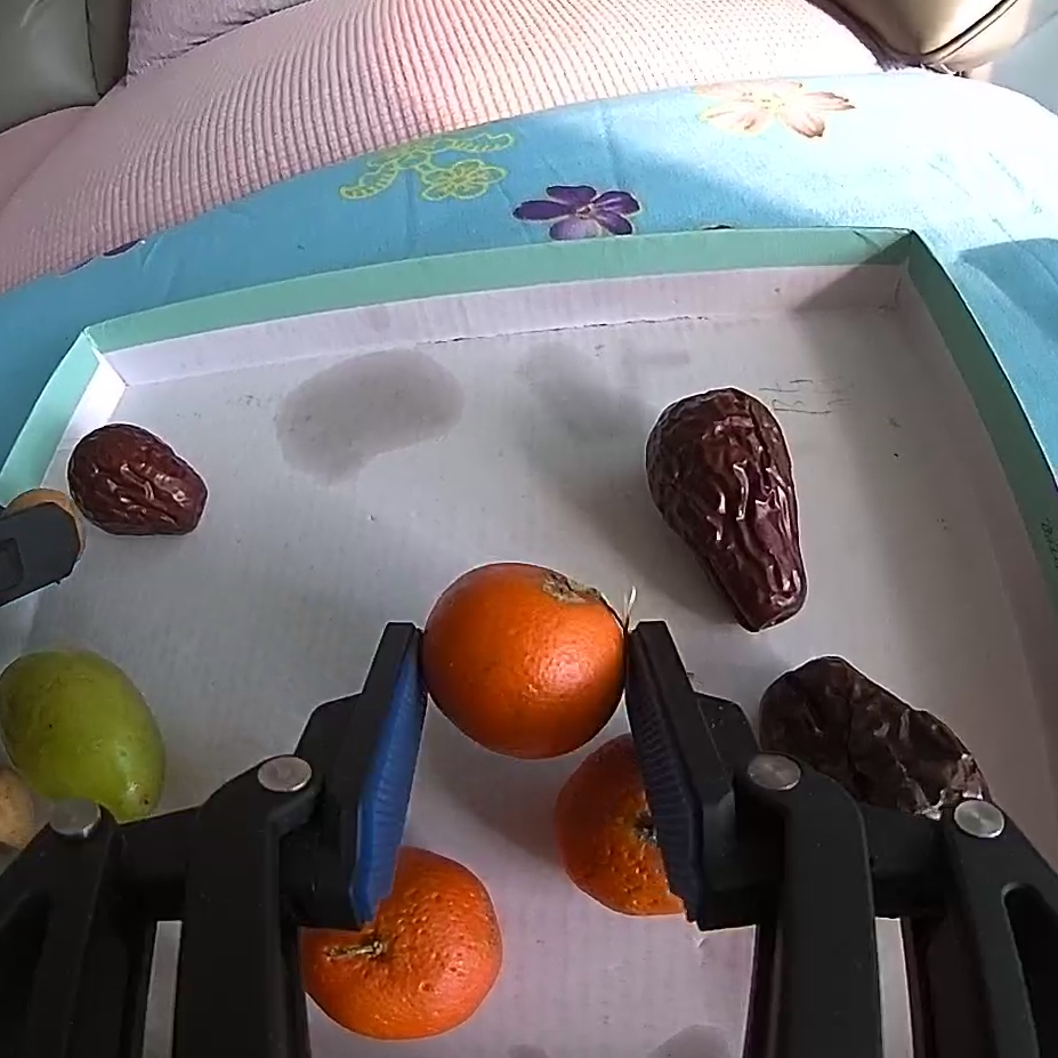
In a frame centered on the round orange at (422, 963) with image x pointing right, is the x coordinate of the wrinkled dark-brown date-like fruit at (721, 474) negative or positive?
positive

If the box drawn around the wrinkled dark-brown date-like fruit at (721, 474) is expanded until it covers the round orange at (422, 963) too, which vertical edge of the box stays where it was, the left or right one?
right

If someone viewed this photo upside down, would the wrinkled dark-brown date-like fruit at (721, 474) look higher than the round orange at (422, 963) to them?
no

